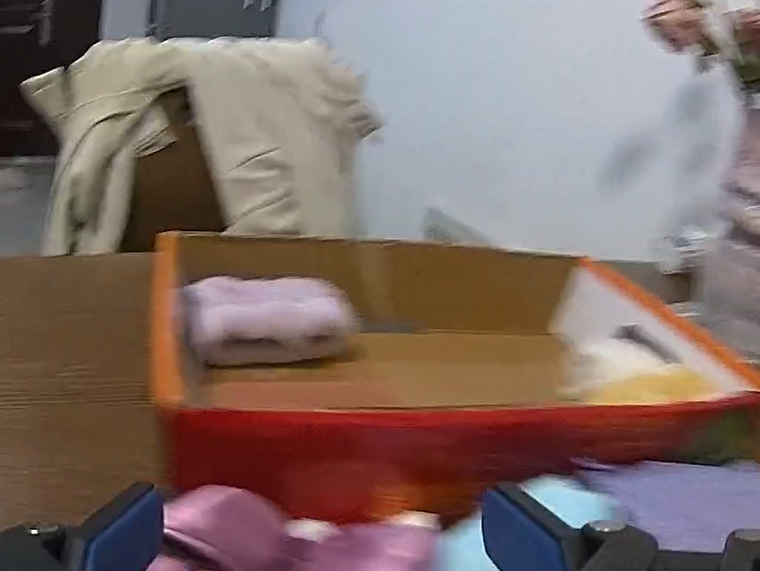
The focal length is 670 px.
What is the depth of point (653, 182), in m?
0.95
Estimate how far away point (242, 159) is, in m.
1.07
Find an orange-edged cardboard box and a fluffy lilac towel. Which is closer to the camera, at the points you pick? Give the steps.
Orange-edged cardboard box: pixel (389, 445), depth ≈ 26.4 cm
Fluffy lilac towel: pixel (280, 319), depth ≈ 40.7 cm
Comparison: 26.4 < 40.7
Answer: orange-edged cardboard box
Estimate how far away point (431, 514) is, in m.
0.29
